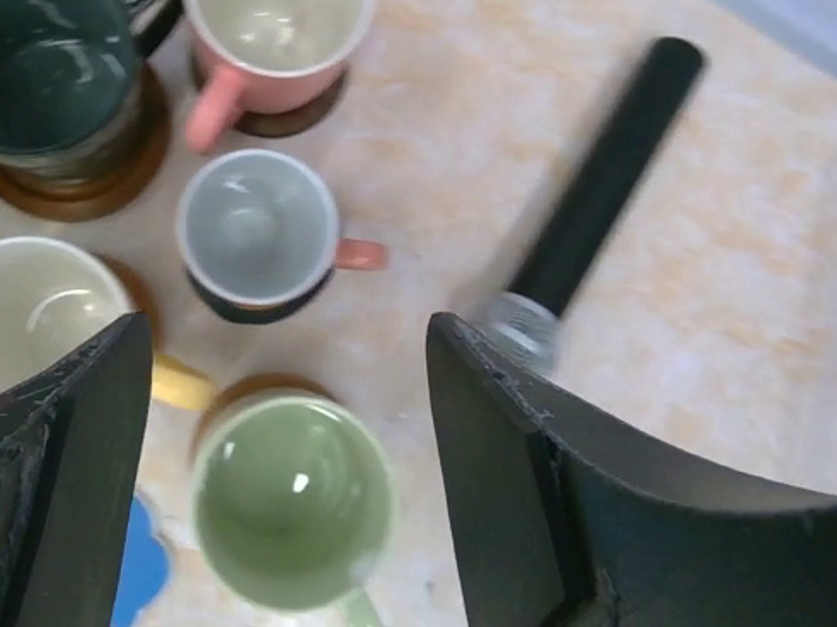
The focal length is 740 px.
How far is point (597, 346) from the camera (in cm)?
43.1
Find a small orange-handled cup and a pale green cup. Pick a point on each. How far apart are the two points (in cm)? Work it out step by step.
Small orange-handled cup: pixel (258, 227), depth ≈ 34.3 cm
Pale green cup: pixel (294, 500), depth ≈ 35.5 cm
Difference across the image ≈ 13.2 cm
Depth difference = 35.5 − 34.3 = 1.2 cm
Total distance = √(difference across the image² + depth difference²) = √(13.2² + 1.2²) = 13.3 cm
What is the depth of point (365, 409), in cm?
40.7
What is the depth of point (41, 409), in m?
0.091
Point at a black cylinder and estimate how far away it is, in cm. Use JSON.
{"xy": [592, 193], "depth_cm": 40.9}
